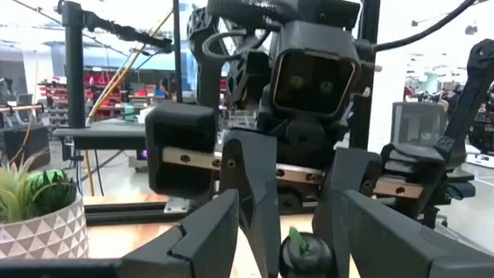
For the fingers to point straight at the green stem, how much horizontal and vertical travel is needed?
right by 1 centimetre; down by 3 centimetres

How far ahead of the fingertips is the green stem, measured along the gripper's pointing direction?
1 centimetre

